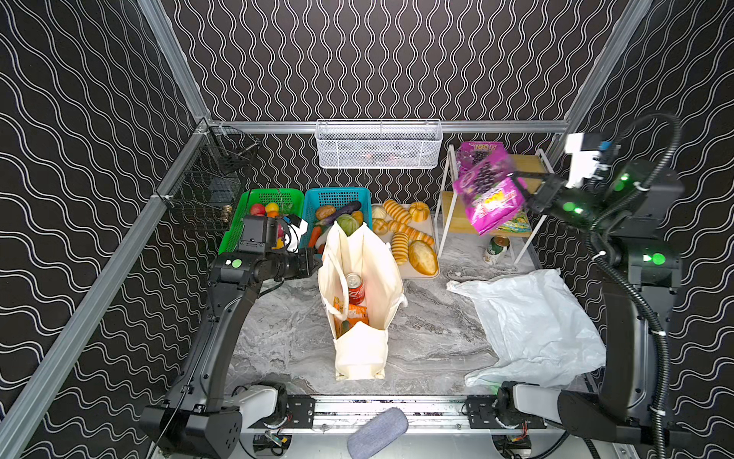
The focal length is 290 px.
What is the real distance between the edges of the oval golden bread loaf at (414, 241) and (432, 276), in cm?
14.1
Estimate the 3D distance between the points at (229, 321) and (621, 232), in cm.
58.8
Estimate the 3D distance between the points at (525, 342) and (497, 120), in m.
0.73
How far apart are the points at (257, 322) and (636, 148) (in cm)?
116.9
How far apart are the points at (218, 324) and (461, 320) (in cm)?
73.7
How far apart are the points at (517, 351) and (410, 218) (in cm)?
60.0
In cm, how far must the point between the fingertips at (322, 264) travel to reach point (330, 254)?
3.7
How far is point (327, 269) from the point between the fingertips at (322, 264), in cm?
3.9
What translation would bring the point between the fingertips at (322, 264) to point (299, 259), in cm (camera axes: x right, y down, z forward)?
-3.4, -1.9, -9.5
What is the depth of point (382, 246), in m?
0.77
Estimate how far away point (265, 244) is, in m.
0.53
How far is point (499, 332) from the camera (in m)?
0.90
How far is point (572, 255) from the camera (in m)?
0.94
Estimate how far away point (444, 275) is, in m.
1.04
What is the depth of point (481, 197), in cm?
59.2
